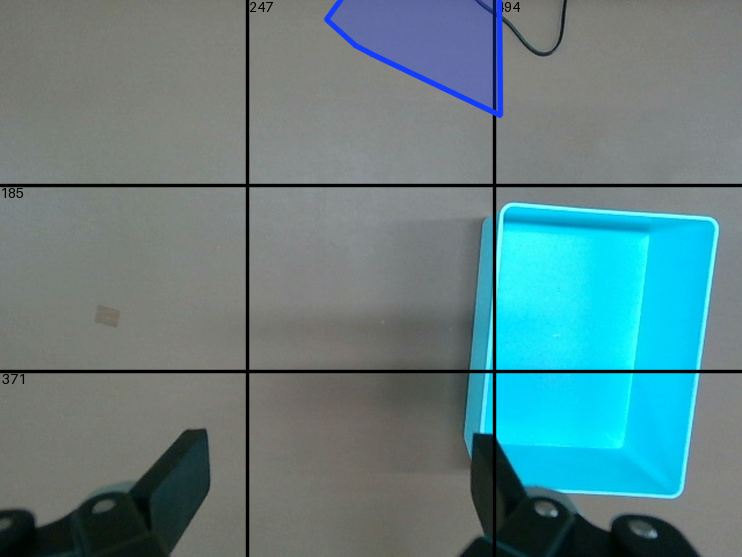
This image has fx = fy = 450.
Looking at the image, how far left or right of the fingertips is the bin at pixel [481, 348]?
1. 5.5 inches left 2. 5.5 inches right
2. 5.5 inches right
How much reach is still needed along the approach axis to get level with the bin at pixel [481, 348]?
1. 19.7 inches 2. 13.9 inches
2. 13.9 inches
